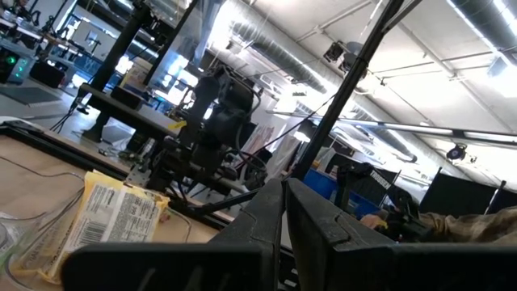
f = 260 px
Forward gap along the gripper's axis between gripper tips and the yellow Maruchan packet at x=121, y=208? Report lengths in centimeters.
The axial distance from the jaws to the yellow Maruchan packet at x=121, y=208 is 20.9 centimeters.
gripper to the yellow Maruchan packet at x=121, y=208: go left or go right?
Relative to the gripper, the yellow Maruchan packet at x=121, y=208 is on the left.
